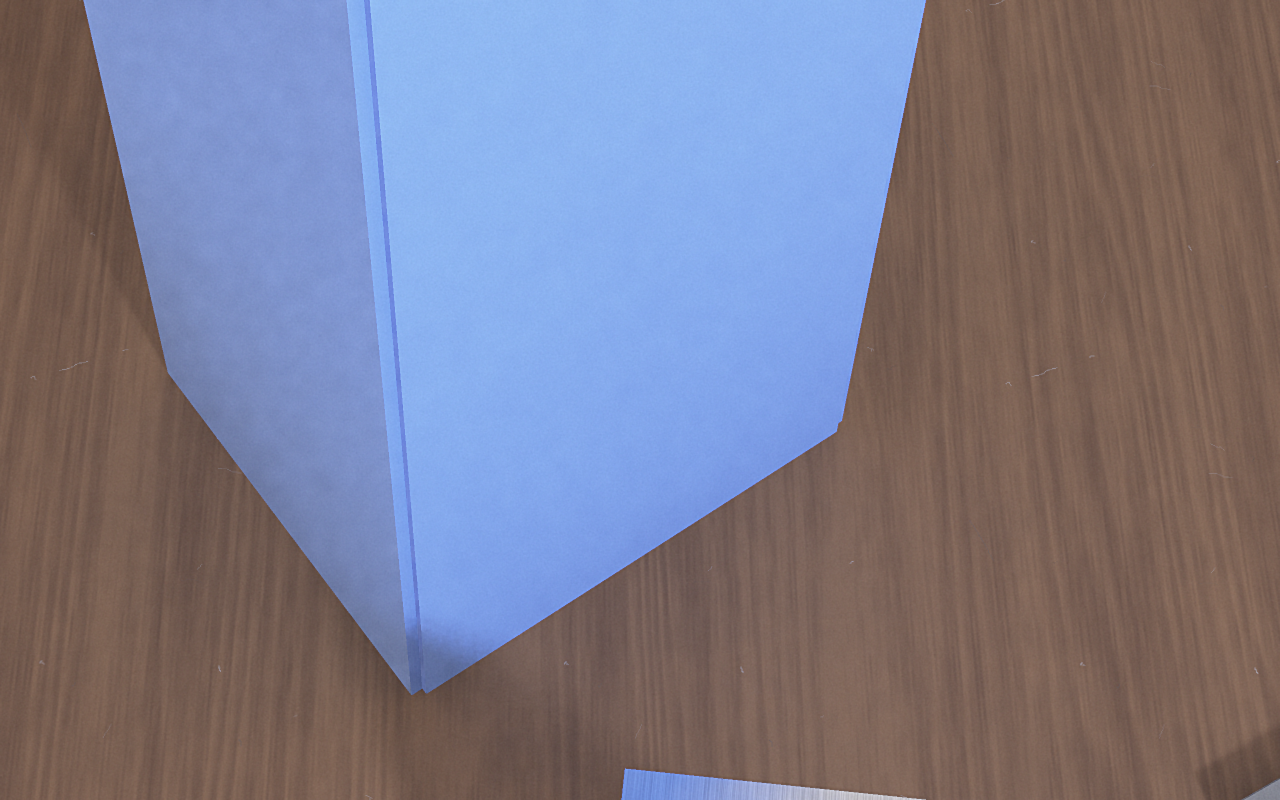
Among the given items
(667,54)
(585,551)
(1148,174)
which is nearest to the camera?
(667,54)

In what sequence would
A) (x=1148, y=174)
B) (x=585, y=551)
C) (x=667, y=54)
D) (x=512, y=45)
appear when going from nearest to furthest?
(x=512, y=45)
(x=667, y=54)
(x=585, y=551)
(x=1148, y=174)

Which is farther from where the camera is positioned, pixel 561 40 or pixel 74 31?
pixel 74 31

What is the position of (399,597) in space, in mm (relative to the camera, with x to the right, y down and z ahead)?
(-107, 88, 1136)

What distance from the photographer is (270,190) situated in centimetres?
97.2

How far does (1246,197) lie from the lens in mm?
1391

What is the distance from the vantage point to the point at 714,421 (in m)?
1.20

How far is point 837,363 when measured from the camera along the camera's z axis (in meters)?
1.24

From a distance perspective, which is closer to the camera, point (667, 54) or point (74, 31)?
point (667, 54)

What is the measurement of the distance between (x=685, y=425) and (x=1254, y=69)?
461 mm

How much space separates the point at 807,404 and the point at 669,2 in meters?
0.39

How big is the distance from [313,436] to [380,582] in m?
0.08

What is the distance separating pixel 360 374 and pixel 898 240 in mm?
451

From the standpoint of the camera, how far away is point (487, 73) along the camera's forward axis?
86.2cm

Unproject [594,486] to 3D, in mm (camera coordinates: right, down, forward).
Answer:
(-21, 39, 1165)

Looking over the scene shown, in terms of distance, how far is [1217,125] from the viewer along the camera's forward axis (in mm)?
1417

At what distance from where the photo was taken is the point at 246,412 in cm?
120.2

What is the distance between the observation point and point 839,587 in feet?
4.12

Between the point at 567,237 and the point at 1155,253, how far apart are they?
0.49 meters

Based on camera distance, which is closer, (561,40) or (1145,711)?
(561,40)

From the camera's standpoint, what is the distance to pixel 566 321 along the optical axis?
3.376 feet

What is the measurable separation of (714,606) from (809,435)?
103 millimetres

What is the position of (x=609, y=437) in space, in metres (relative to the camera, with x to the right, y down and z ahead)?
(-0.014, 0.017, 1.136)
